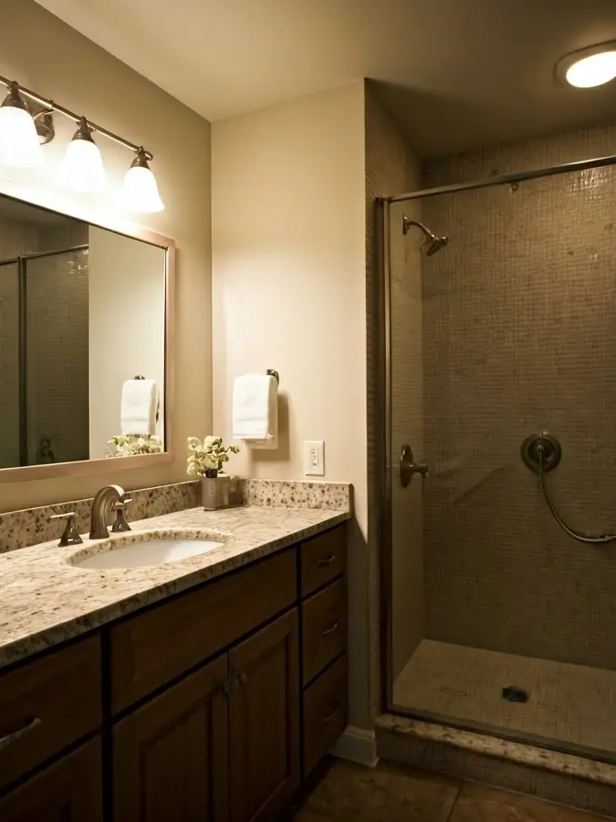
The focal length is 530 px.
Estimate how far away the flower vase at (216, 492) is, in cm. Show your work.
Opposite edges: (216, 469), (216, 509)
Real size ≈ 15.0 cm
Size in pixels = 509 - 469 = 40 px
Distance = focal length × real size / size in pixels = 530 × 15.0 / 40 = 198.8 cm
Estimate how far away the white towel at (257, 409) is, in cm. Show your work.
Opposite edges: (256, 373), (255, 448)
Real size ≈ 27.9 cm
Size in pixels = √((256 - 255)² + (448 - 373)²) = 75 px
Distance = focal length × real size / size in pixels = 530 × 27.9 / 75 = 197.2 cm
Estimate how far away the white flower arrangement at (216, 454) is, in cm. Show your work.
Opposite edges: (187, 451), (239, 451)
Real size ≈ 19.7 cm
Size in pixels = 239 - 187 = 52 px
Distance = focal length × real size / size in pixels = 530 × 19.7 / 52 = 200.8 cm
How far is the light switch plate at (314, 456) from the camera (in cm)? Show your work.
Opposite edges: (314, 440), (314, 476)
Real size ≈ 13.6 cm
Size in pixels = 476 - 440 = 36 px
Distance = focal length × real size / size in pixels = 530 × 13.6 / 36 = 200.2 cm
